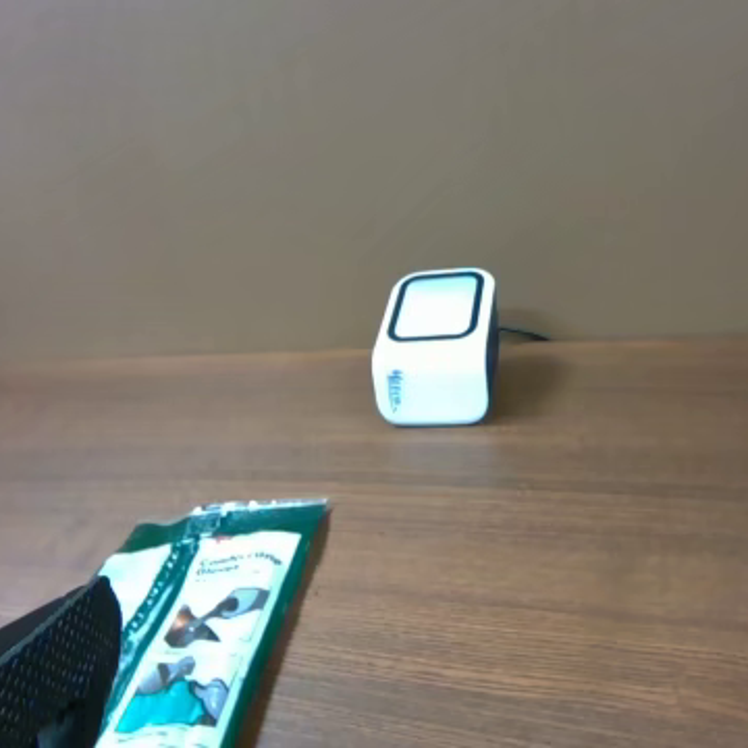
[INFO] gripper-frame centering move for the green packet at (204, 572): Left 136mm and down 187mm
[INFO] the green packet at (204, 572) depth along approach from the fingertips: 222mm
